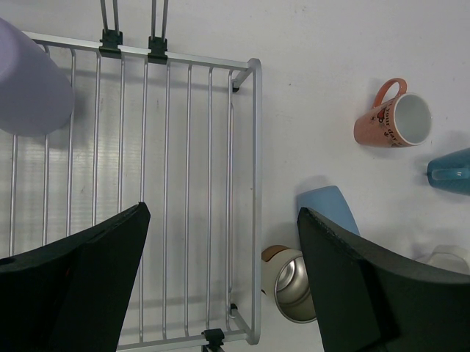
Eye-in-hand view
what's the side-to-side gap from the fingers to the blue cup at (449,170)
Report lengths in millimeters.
My estimate is 321 mm to the right.
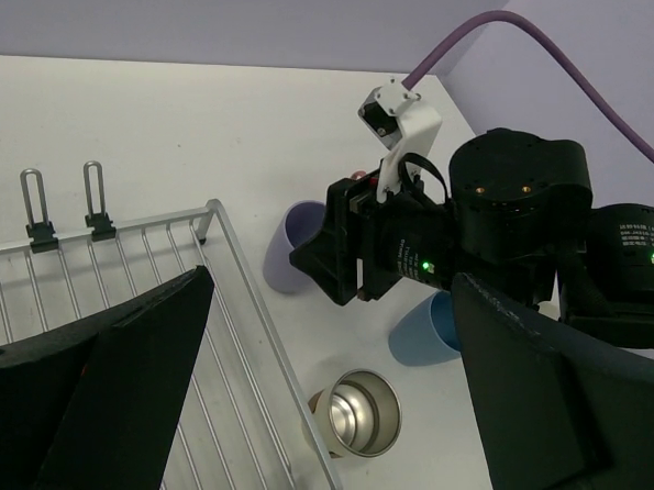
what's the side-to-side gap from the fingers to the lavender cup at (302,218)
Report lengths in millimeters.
My estimate is 46 mm to the left.
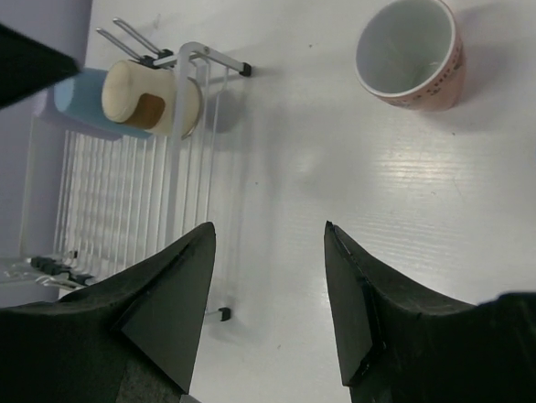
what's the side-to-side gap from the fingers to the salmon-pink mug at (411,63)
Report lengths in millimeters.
My estimate is 111 mm to the right.
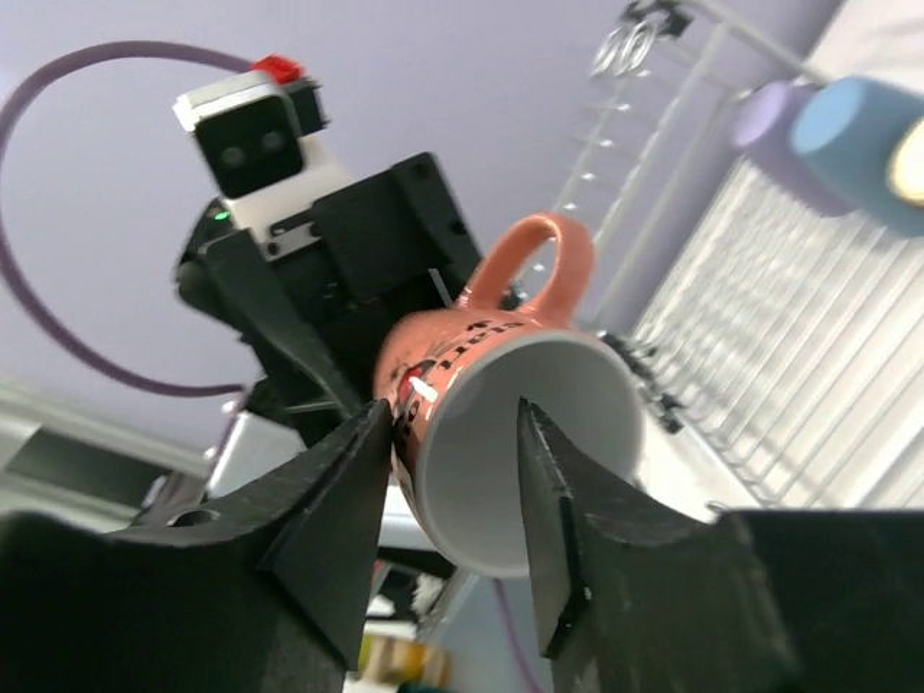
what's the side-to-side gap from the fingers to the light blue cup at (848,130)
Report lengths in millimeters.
My estimate is 230 mm to the right.
